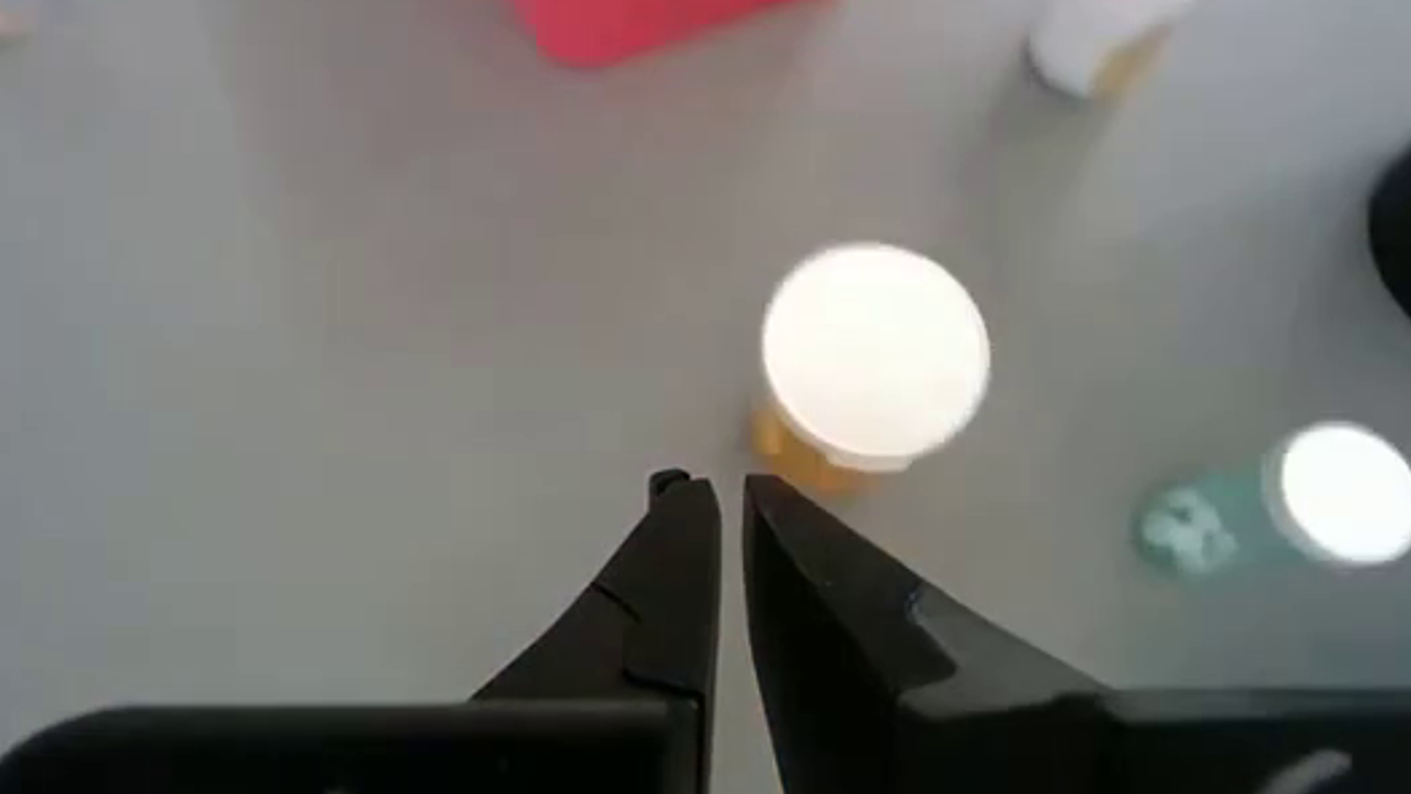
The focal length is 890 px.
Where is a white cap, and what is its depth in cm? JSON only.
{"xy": [870, 333], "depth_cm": 17.2}
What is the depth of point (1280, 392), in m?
0.236
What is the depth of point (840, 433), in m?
0.166
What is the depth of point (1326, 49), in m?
0.269
